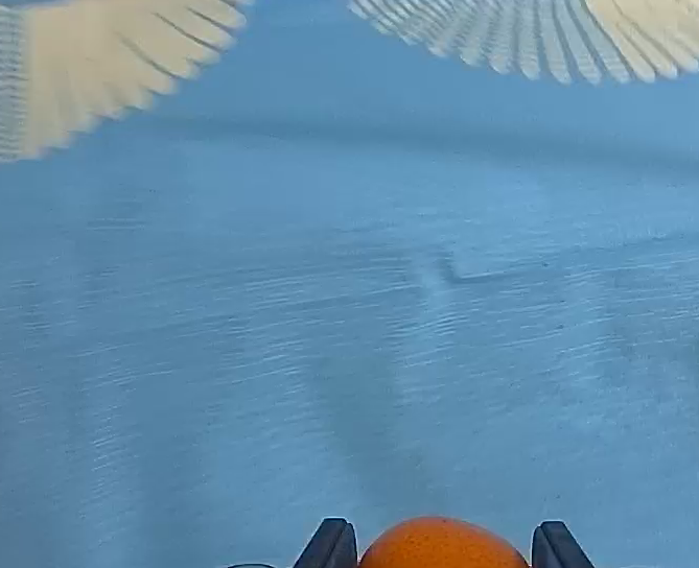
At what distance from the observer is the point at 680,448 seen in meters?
0.236

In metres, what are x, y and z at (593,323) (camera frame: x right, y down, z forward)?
(0.086, 0.013, 0.266)

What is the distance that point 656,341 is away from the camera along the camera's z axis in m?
0.260

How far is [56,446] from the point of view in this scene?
0.810 feet

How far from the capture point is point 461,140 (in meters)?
0.320

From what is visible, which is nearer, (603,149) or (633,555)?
(633,555)

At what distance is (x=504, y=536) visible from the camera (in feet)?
0.733

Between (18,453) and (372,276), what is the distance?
0.141m

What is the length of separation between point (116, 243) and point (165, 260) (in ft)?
0.077

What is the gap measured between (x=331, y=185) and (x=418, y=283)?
5.8 cm

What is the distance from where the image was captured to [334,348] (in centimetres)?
26.4

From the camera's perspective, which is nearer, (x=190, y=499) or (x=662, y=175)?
(x=190, y=499)

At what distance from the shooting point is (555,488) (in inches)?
9.12

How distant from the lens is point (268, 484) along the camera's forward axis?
237 mm

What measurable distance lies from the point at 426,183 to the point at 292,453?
123 mm

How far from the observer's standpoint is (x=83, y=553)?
8.83 inches

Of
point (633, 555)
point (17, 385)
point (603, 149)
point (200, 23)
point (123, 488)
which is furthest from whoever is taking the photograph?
point (200, 23)

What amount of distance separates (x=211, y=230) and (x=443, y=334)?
99mm

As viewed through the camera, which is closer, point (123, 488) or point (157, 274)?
point (123, 488)

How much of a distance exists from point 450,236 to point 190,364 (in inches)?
4.19

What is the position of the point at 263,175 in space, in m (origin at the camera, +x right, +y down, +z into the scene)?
(-0.035, -0.044, 0.312)

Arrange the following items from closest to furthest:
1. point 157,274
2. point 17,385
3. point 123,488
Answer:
point 123,488 → point 17,385 → point 157,274

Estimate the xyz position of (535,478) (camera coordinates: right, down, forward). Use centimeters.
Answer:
(5.8, 6.1, 23.4)
